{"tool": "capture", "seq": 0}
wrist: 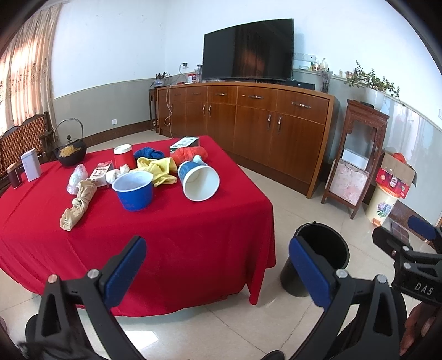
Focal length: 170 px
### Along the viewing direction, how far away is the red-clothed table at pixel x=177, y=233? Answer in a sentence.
The red-clothed table at pixel x=177, y=233 appears at a camera distance of 30 cm.

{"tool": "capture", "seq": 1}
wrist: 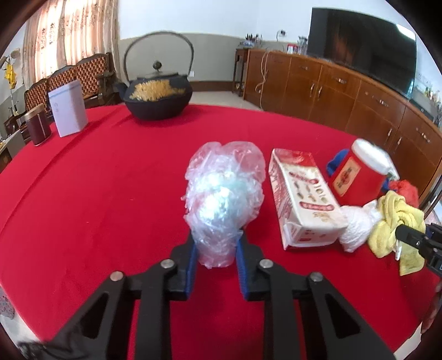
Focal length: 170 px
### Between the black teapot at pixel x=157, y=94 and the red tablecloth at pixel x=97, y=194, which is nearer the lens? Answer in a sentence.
Looking at the red tablecloth at pixel x=97, y=194 and the black teapot at pixel x=157, y=94, what sits nearer the lens is the red tablecloth.

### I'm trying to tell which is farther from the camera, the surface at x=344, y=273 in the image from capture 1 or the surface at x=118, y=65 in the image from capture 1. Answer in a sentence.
Between the surface at x=344, y=273 in the image from capture 1 and the surface at x=118, y=65 in the image from capture 1, the one lying at greater depth is the surface at x=118, y=65 in the image from capture 1.

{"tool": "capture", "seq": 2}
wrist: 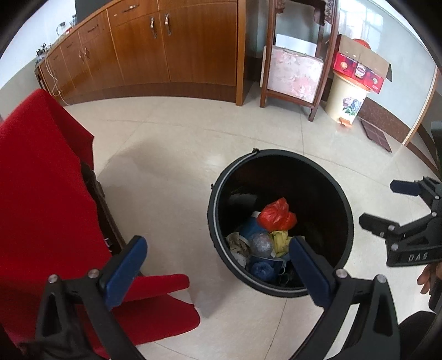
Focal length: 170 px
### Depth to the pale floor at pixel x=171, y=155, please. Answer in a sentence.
The camera depth at the pale floor at pixel x=171, y=155 is 63 cm.

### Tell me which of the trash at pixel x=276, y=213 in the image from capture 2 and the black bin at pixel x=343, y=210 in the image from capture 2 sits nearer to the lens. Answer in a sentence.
Looking at the trash at pixel x=276, y=213 in the image from capture 2 and the black bin at pixel x=343, y=210 in the image from capture 2, what sits nearer the lens is the black bin.

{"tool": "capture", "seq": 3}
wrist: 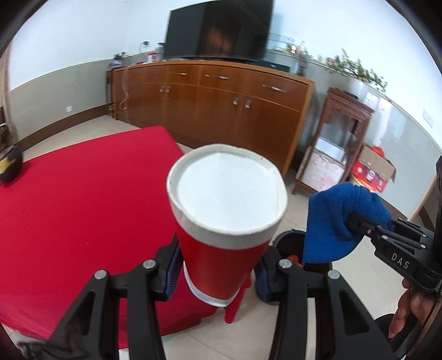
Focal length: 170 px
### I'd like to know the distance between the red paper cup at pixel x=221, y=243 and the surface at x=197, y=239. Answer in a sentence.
The distance of the red paper cup at pixel x=221, y=243 from the surface at x=197, y=239 is about 1 cm.

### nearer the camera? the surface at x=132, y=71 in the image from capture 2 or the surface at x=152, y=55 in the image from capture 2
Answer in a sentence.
Between the surface at x=152, y=55 in the image from capture 2 and the surface at x=132, y=71 in the image from capture 2, the nearer to the camera turns out to be the surface at x=152, y=55 in the image from capture 2.

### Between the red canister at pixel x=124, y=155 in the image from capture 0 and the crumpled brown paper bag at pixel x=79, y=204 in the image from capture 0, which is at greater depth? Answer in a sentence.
As for the red canister at pixel x=124, y=155 in the image from capture 0 and the crumpled brown paper bag at pixel x=79, y=204 in the image from capture 0, the farther away is the red canister.

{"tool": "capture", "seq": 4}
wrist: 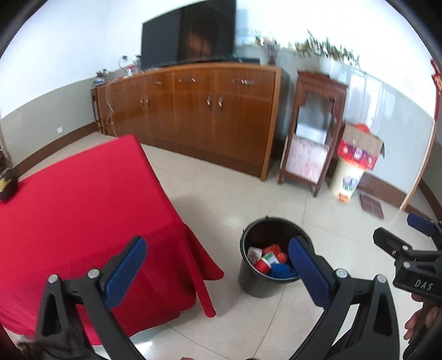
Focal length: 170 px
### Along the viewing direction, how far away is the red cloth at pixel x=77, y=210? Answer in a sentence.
Seen from the camera, the red cloth at pixel x=77, y=210 lies at a depth of 26 cm.

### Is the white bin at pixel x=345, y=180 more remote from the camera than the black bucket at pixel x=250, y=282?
yes

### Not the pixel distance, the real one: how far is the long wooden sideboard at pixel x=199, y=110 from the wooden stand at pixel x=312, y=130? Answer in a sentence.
The wooden stand at pixel x=312, y=130 lies at a distance from the long wooden sideboard at pixel x=199, y=110 of about 83 cm.

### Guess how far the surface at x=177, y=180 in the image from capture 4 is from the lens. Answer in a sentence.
The camera sees the surface at x=177, y=180 in the image from capture 4 at a depth of 115 cm.

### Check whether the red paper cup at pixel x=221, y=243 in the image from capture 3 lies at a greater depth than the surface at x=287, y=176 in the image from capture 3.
no

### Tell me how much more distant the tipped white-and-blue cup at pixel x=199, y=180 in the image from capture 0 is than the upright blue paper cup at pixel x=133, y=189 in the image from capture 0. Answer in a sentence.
The depth gap between the upright blue paper cup at pixel x=133, y=189 in the image from capture 0 and the farther tipped white-and-blue cup at pixel x=199, y=180 in the image from capture 0 is 6 cm.

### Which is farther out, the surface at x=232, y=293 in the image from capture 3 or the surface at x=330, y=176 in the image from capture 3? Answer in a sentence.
Between the surface at x=330, y=176 in the image from capture 3 and the surface at x=232, y=293 in the image from capture 3, the one that lies farther from the camera is the surface at x=330, y=176 in the image from capture 3.

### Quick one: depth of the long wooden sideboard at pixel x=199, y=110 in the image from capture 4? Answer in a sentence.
The z-distance from the camera to the long wooden sideboard at pixel x=199, y=110 in the image from capture 4 is 113 cm.

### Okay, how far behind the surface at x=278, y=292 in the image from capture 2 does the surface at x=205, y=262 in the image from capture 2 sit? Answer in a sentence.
The surface at x=205, y=262 in the image from capture 2 is farther from the camera than the surface at x=278, y=292 in the image from capture 2 by 25 cm.

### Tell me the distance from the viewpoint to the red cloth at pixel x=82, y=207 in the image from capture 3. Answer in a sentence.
Measured from the camera, the red cloth at pixel x=82, y=207 in the image from capture 3 is 23 cm away.

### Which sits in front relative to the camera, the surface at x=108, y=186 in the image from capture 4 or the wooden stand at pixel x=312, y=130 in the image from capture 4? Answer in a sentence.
Of the surface at x=108, y=186 in the image from capture 4 and the wooden stand at pixel x=312, y=130 in the image from capture 4, the shallower in depth is the surface at x=108, y=186 in the image from capture 4.

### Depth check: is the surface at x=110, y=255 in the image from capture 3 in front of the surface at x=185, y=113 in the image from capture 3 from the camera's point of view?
yes

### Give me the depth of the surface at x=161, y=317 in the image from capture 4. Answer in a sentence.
Looking through the camera, the surface at x=161, y=317 in the image from capture 4 is about 37 cm away.

